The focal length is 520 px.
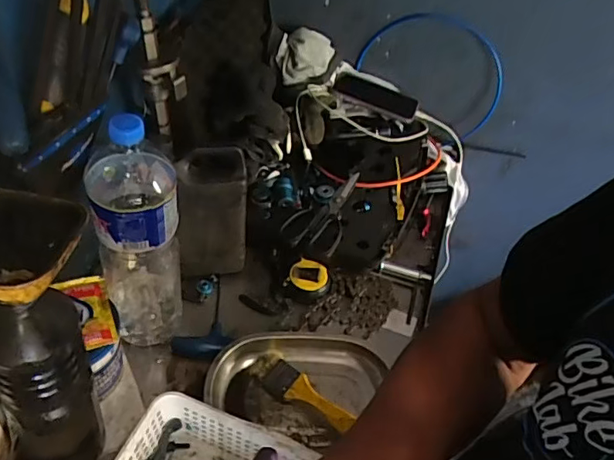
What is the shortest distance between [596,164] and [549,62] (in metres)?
0.217

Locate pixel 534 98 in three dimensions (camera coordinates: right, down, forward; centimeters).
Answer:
(37.3, -21.7, 88.6)

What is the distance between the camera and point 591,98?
895 mm

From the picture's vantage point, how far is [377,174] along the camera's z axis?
0.818m

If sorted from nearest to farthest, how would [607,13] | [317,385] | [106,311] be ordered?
[106,311] < [317,385] < [607,13]

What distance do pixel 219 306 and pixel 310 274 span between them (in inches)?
5.23

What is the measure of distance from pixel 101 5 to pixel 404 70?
0.603 meters

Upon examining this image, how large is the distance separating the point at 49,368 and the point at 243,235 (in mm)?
343

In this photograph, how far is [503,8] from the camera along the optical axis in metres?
0.785

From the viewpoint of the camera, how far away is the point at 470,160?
99.9 centimetres

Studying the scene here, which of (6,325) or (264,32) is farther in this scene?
(264,32)

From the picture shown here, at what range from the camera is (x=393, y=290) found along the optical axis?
29.21 inches

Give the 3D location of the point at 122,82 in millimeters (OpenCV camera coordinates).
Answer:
(-214, -172, 588)

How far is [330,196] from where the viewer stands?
77.3 cm

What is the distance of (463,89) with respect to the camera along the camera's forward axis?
35.12 inches

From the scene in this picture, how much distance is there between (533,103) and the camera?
89.2cm

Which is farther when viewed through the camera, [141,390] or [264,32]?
[264,32]

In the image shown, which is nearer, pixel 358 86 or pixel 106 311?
pixel 106 311

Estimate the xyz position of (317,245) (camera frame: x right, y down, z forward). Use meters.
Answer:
(0.014, 0.022, 0.712)

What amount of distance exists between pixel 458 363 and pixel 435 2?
2.504 feet

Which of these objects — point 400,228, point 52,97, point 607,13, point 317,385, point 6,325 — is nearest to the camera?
point 6,325

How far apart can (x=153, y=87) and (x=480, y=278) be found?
79.1 centimetres

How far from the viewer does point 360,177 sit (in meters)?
0.807
